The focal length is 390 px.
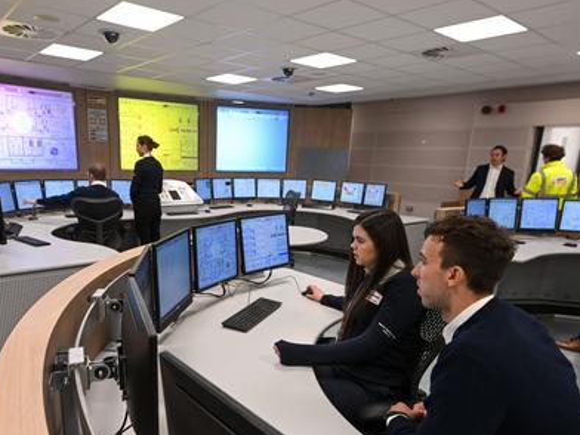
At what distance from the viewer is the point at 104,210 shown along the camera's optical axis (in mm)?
3718

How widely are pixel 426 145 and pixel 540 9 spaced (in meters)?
4.52

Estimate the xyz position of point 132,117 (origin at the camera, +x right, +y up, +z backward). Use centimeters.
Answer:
(-281, 176, -669)

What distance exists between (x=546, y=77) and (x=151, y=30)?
17.2 feet

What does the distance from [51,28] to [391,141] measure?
638 cm

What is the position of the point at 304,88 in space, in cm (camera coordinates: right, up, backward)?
(17, 211, -670)

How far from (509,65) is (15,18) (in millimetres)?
5323

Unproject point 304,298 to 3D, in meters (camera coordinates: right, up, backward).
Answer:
(0.06, -0.44, -2.13)

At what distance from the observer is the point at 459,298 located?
3.69ft

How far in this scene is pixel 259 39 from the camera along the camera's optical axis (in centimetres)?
399

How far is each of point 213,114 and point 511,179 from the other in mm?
5011

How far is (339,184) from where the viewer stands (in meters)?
6.35

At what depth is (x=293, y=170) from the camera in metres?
8.59

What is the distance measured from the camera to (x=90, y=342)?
1346 mm

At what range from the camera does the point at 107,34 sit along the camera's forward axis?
3.65m

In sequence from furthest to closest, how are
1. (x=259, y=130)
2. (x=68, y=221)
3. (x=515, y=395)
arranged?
(x=259, y=130) → (x=68, y=221) → (x=515, y=395)

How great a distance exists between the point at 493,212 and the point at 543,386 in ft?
12.6

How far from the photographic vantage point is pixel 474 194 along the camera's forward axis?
5787 millimetres

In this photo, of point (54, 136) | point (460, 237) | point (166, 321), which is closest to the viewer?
point (460, 237)

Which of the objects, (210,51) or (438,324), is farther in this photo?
(210,51)

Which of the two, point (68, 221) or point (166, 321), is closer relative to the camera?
point (166, 321)

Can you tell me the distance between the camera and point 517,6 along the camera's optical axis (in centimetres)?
330

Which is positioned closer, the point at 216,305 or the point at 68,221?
the point at 216,305
